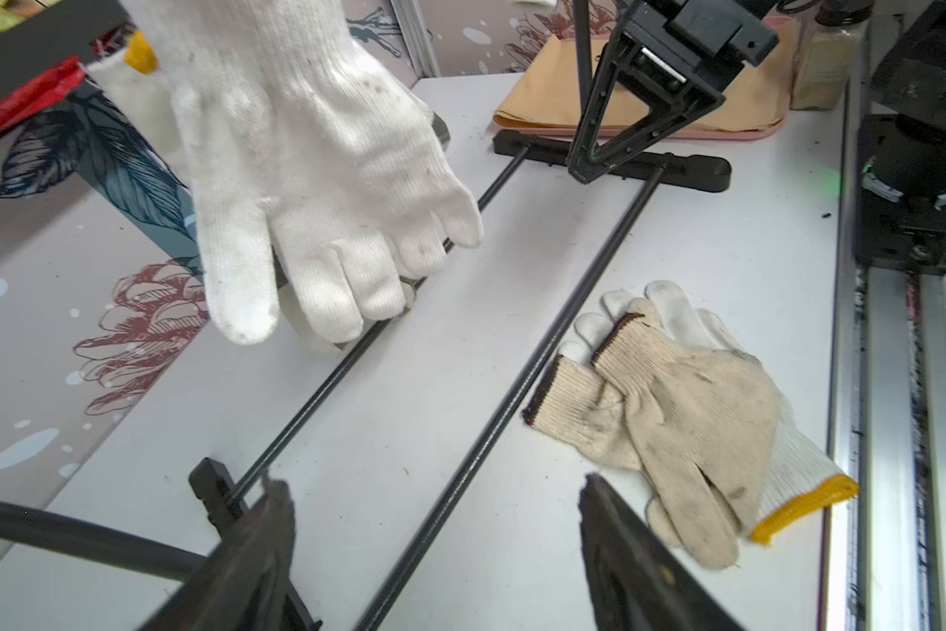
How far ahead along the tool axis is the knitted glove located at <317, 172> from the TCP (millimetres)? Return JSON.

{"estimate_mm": 158}

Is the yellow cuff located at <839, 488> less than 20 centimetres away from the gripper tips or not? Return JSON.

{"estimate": false}

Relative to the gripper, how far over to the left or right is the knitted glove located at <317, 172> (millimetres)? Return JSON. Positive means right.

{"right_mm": -63}

